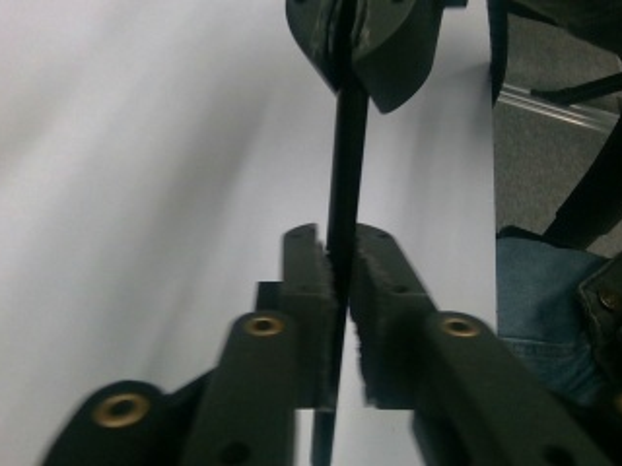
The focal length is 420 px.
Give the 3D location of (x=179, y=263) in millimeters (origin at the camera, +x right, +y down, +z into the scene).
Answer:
(-59, 14, 188)

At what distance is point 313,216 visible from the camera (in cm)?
21.2

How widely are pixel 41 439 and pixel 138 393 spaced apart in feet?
0.401

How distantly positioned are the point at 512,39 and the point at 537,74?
17.4 cm

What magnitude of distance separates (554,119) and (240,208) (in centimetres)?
135.0

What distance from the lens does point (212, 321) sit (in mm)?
177

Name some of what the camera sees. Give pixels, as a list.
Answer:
- thin black stick (348, 146)

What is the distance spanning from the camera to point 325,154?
0.765ft

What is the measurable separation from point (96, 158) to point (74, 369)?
10.4 centimetres

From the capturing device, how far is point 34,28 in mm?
246

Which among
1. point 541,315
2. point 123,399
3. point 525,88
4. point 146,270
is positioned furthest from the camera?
point 525,88

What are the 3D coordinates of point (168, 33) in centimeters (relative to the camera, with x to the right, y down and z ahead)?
(-9.1, -12.6, 26.2)

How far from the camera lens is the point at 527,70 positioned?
1376 mm

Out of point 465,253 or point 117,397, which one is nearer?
point 117,397

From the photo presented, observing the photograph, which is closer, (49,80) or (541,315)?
(49,80)

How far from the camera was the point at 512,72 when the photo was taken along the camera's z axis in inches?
53.51

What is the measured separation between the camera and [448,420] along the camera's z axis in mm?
63

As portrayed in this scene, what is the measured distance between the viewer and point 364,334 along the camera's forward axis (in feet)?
0.283
